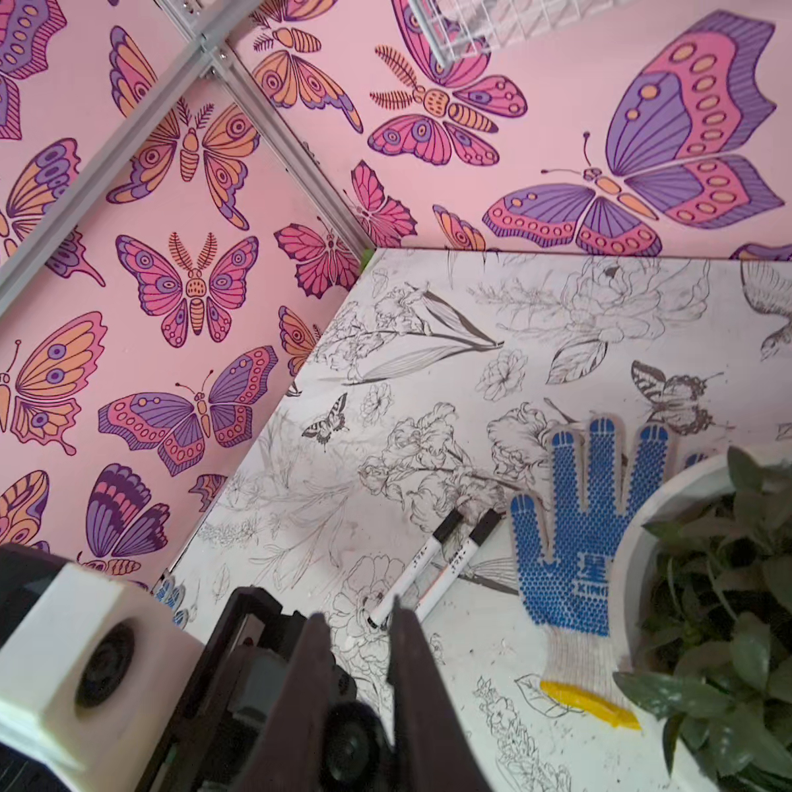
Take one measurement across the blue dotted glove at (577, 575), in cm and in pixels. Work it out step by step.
Actual span ≈ 21.9 cm
Opposite edges: (559, 699), (601, 416)
Span in pixels = sqrt((601 - 559)^2 + (699 - 416)^2) = 286 px
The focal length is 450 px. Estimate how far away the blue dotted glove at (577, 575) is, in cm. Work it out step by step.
Depth = focal length * actual span / span in pixels = 450 * 21.9 / 286 = 34.5 cm
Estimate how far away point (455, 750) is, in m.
0.06
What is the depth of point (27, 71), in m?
0.53
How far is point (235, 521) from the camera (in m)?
0.66
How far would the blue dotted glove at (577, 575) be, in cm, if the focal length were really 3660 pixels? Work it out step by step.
Depth = focal length * actual span / span in pixels = 3660 * 21.9 / 286 = 280.3 cm
